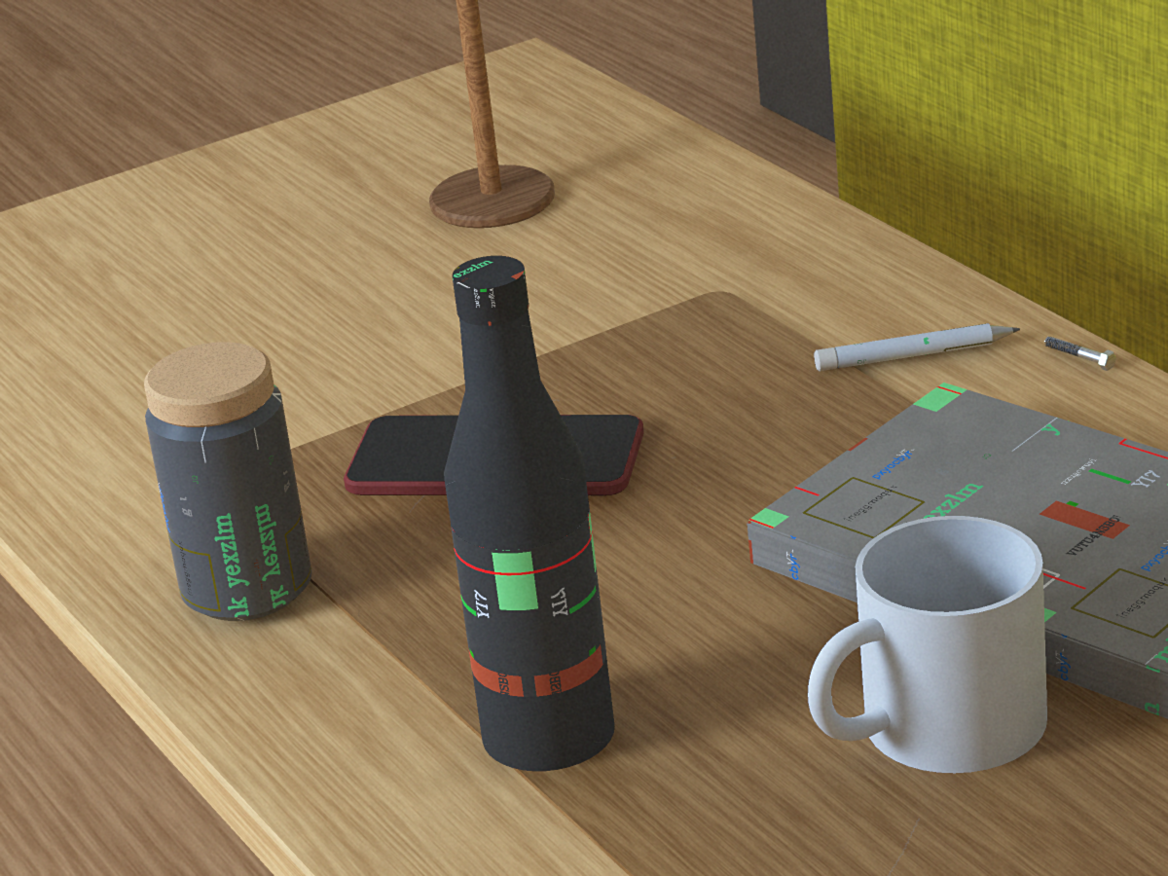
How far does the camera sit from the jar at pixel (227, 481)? 139 cm.
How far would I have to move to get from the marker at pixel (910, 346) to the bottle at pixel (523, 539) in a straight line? 41 cm.
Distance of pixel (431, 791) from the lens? 130 cm.
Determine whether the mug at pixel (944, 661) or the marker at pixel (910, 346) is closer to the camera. The mug.
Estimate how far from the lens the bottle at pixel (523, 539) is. 125 cm.
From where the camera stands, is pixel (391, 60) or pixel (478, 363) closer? Pixel (478, 363).
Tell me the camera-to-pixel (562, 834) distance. 127 cm.
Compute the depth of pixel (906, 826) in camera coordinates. 125 cm.
